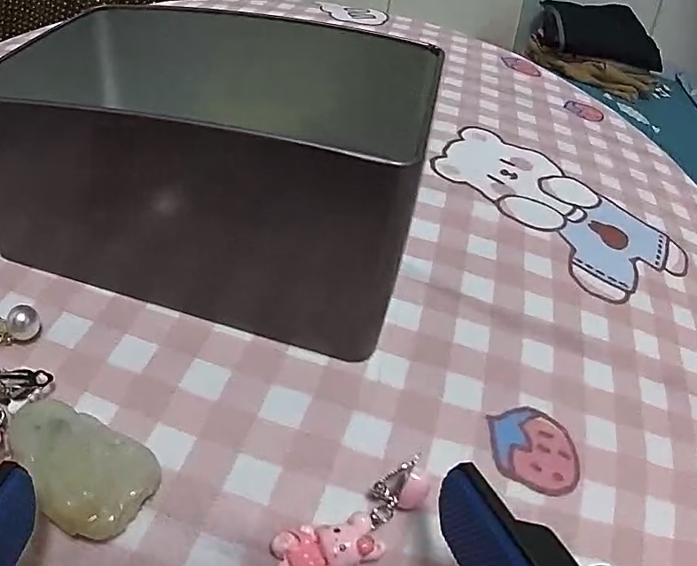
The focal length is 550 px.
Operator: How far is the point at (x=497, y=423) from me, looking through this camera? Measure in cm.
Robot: Approx. 15.5 cm.
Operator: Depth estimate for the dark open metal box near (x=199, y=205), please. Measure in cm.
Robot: Approx. 13.6 cm.
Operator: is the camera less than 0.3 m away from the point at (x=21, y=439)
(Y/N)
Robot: Y.
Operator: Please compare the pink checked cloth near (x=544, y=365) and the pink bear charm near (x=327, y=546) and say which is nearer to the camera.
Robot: The pink bear charm.
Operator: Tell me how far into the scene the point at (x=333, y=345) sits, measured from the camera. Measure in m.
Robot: Approx. 0.160 m.
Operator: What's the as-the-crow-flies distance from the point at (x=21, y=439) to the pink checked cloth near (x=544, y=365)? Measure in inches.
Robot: Approx. 6.3 in.
